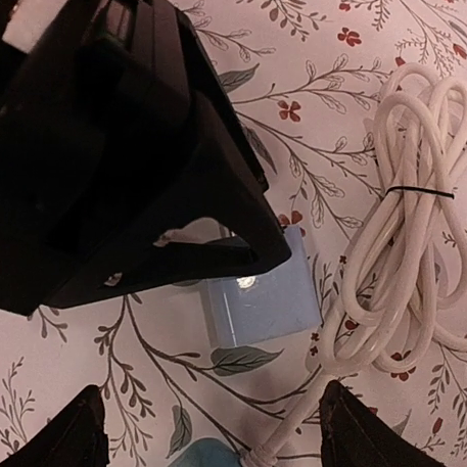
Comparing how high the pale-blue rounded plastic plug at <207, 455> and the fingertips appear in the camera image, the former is lower.
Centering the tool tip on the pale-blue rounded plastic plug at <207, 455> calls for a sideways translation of 0.1 centimeters to the left.
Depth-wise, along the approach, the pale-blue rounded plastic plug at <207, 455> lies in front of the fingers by 1.2 centimeters.
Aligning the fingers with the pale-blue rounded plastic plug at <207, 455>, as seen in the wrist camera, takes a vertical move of 5.7 centimeters down.
